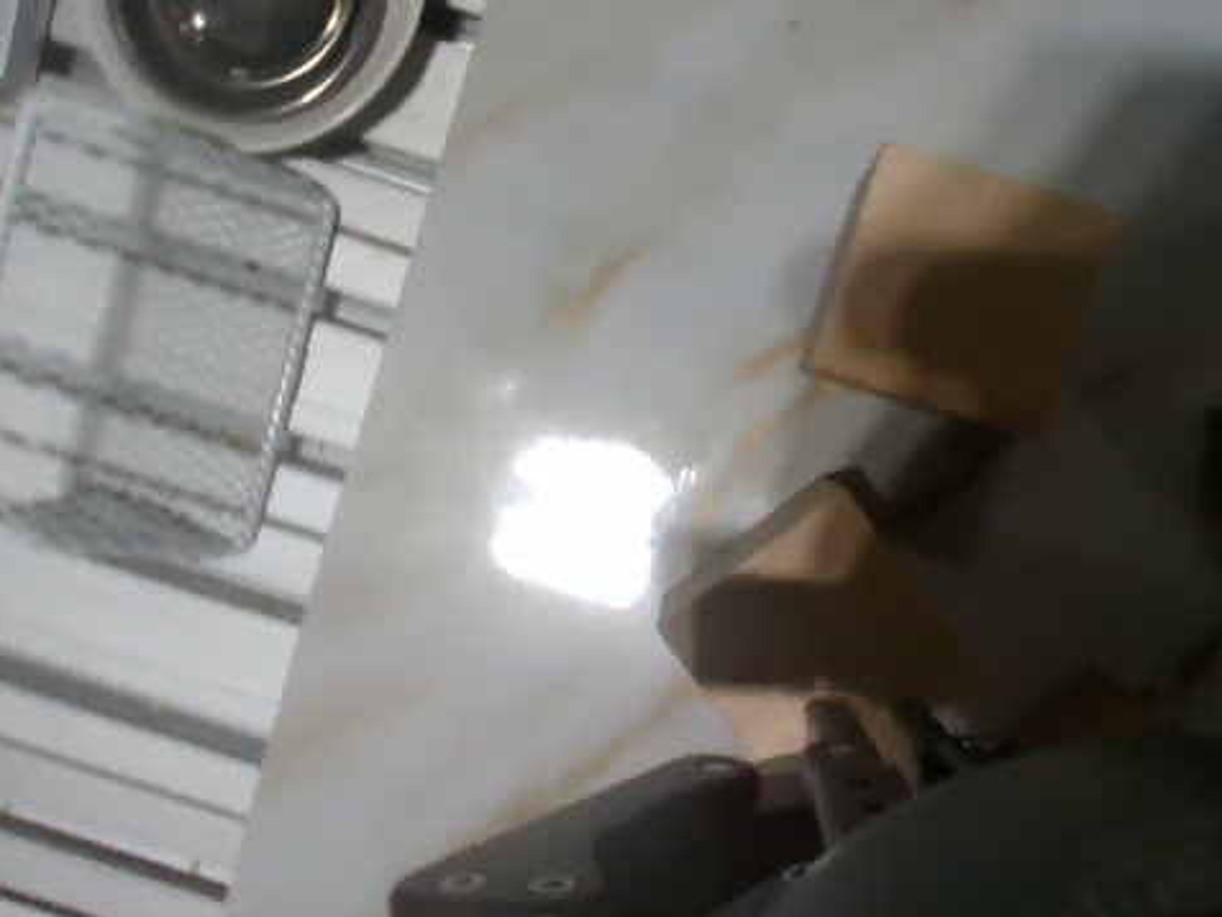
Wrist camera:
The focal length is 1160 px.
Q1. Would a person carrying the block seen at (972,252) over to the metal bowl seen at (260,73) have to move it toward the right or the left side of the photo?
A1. left

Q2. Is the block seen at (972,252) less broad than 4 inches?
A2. Yes

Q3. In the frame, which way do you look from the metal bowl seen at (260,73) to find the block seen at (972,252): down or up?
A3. down

